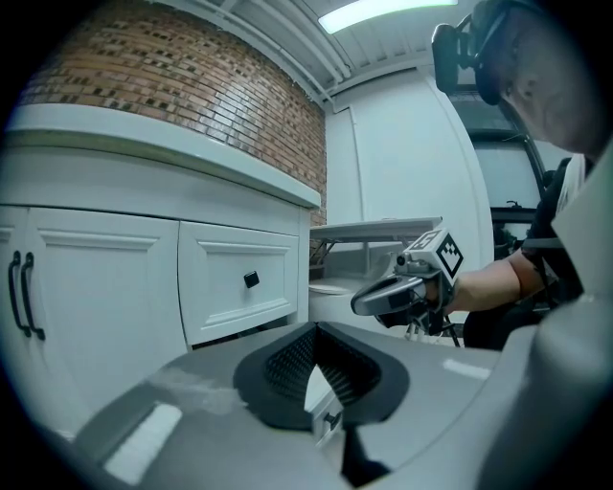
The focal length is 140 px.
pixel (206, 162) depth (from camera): 195 mm
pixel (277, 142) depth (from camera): 911 mm
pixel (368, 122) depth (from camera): 1147 mm
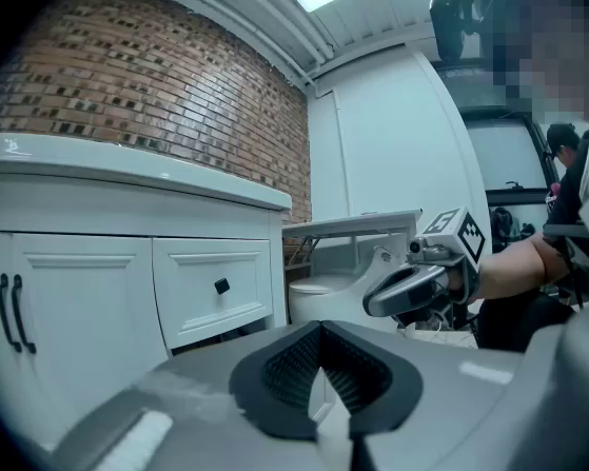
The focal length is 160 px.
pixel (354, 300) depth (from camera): 662 mm
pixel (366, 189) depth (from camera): 1131 mm
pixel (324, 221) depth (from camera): 664 mm
